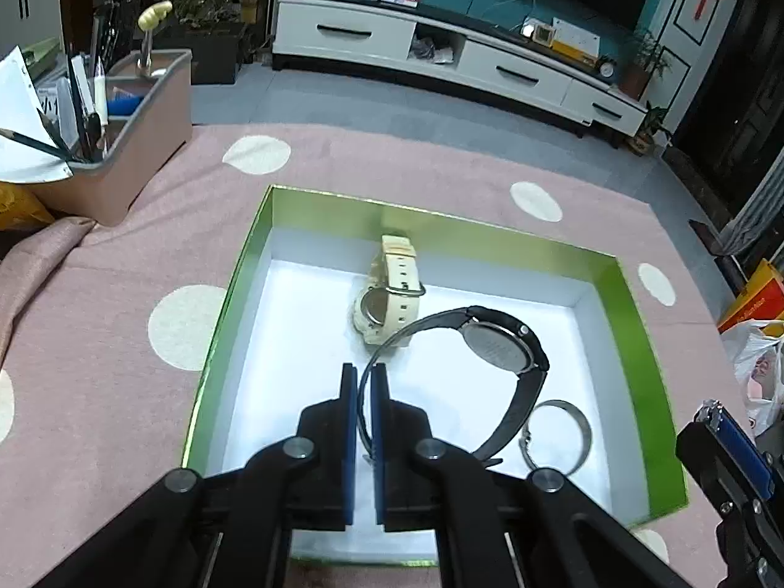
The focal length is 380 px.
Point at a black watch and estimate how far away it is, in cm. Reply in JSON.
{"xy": [504, 349], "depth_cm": 12.9}
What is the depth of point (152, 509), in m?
0.05
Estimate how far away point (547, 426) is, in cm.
23.5
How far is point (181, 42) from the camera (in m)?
1.22
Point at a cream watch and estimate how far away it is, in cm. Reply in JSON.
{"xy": [389, 297], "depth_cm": 21.4}
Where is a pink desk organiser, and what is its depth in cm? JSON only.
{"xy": [127, 145], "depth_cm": 26.2}
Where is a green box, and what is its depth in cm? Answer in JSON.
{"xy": [639, 331], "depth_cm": 22.1}
